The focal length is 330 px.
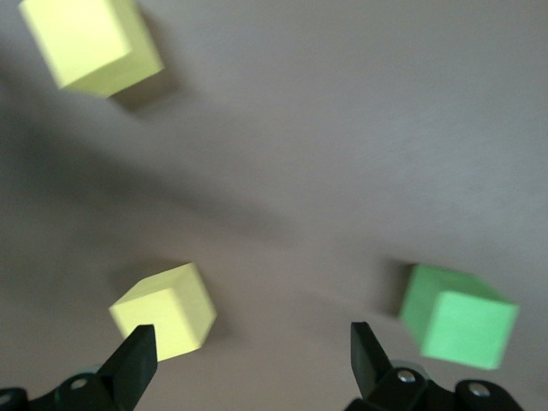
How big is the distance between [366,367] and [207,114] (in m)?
0.251

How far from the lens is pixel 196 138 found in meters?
0.309

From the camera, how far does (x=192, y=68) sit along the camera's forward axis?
0.297m

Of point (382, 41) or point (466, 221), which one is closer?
point (382, 41)

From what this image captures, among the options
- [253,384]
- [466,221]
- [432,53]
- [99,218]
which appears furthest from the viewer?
[253,384]

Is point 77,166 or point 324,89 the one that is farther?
point 77,166

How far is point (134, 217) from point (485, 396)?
1.032 feet

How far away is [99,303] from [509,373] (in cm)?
43.4

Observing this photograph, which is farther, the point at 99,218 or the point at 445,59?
the point at 99,218

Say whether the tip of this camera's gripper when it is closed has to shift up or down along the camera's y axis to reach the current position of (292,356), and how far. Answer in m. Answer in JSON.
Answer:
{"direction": "down", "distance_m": 0.099}

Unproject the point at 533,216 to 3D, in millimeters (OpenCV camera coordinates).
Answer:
(237, 9, 302)

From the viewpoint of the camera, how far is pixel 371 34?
0.280m

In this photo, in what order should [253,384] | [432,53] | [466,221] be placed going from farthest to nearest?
[253,384]
[466,221]
[432,53]

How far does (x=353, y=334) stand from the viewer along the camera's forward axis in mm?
141

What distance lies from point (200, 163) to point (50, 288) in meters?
0.218

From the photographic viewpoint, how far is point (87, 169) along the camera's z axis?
324mm

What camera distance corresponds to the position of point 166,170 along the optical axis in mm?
318

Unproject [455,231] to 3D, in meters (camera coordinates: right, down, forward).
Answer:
(0.169, 0.023, 0.310)

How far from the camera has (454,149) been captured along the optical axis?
295 mm

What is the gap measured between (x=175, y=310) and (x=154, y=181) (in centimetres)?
12.5

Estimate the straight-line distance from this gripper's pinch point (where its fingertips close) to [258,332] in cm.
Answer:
19.6

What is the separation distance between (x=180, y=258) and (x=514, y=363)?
1.166 feet

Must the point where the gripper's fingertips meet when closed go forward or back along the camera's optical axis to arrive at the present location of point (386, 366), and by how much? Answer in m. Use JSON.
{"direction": "back", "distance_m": 0.050}

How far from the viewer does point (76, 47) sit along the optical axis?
0.237 metres

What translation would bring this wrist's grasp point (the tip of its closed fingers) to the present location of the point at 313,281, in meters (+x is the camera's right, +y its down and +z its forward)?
(0.049, 0.014, 0.166)

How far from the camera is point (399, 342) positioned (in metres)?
0.337

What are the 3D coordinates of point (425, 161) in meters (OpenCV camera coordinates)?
(0.135, -0.041, 0.299)
